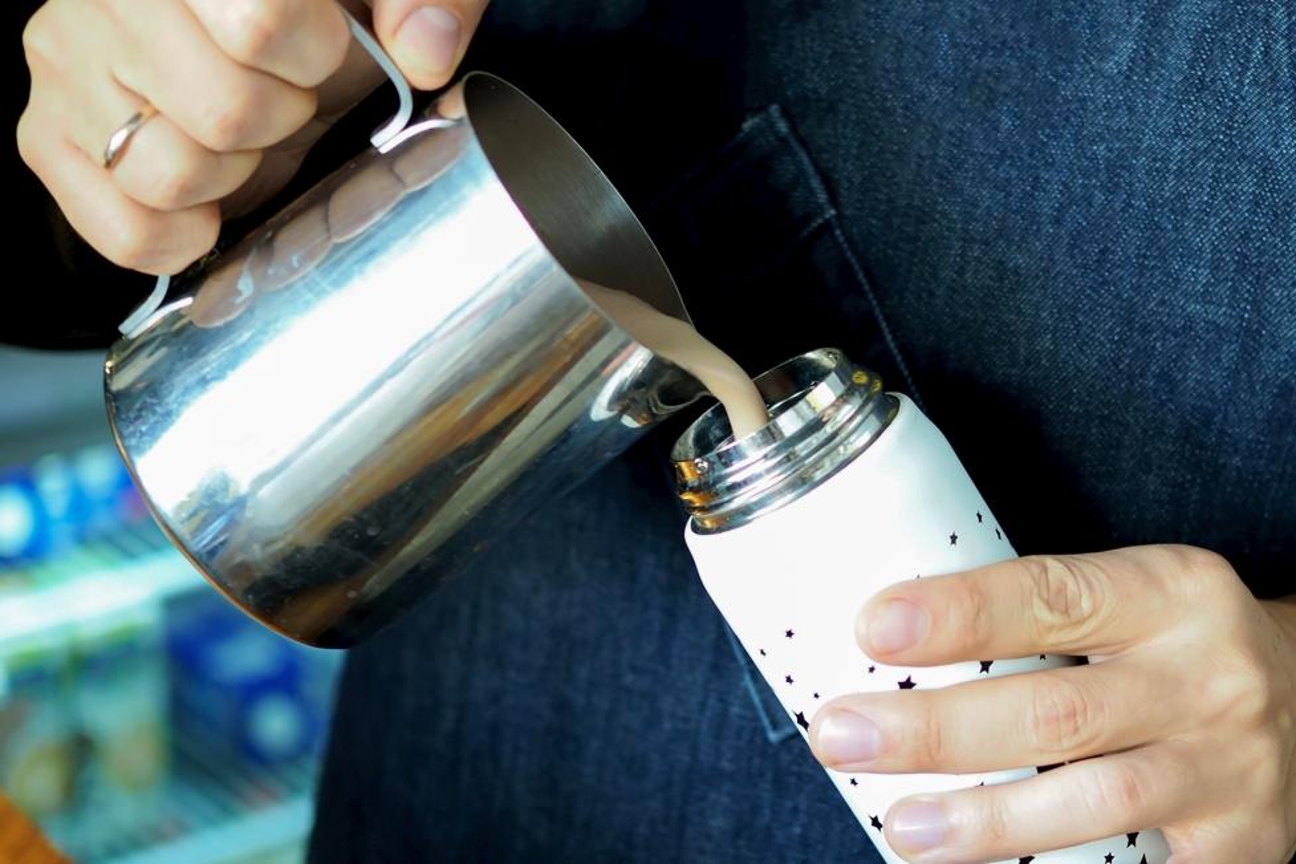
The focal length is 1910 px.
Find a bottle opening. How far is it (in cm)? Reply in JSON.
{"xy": [785, 443], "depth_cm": 36.3}
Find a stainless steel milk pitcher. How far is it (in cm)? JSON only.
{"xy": [391, 368], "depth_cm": 36.6}
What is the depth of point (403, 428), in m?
0.37
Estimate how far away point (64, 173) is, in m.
0.38
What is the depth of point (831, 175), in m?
0.45
